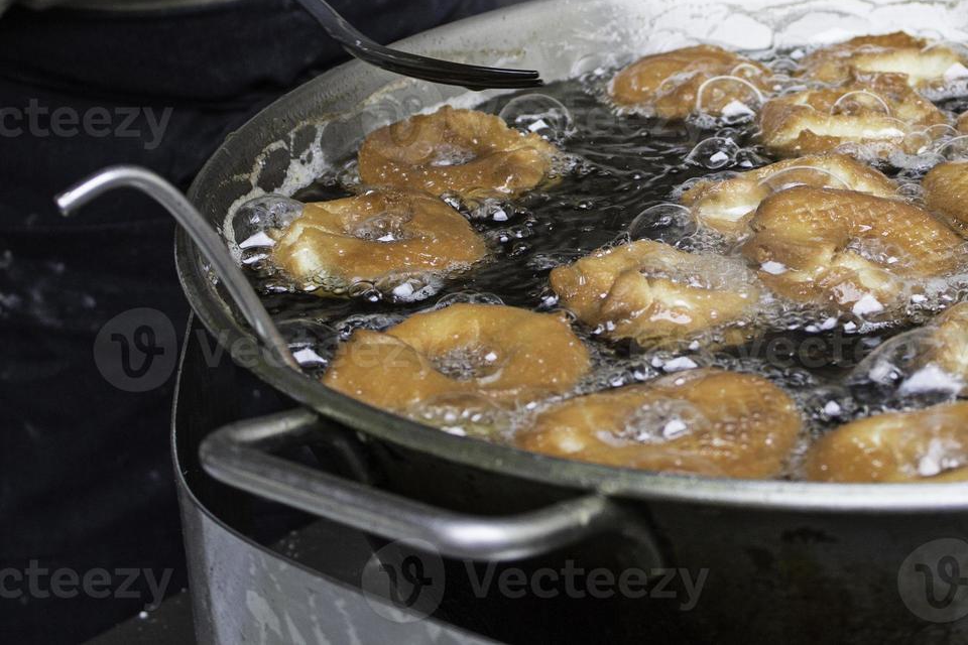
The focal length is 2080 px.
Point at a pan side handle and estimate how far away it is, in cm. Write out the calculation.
Location: (396, 512)
Endpoints: (201, 455), (649, 552)
Size in pixels = sqrt((649 - 201)^2 + (552 - 455)^2) = 458 px
Physical size: about 14.9 cm
Depth = focal length * physical size / size in pixels = 2080 * 14.9 / 458 = 67.7 cm
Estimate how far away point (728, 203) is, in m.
0.97
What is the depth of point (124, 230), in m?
1.28
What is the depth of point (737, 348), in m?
0.86
